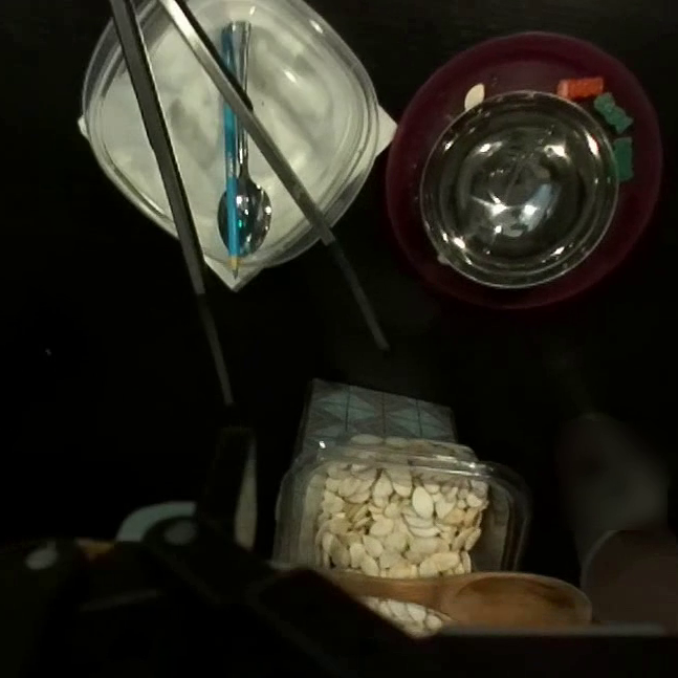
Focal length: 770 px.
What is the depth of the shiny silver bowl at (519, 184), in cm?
47.3
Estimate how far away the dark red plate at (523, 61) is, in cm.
50.6
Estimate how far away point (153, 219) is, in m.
0.550
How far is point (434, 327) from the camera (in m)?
0.591
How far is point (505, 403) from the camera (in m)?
0.610
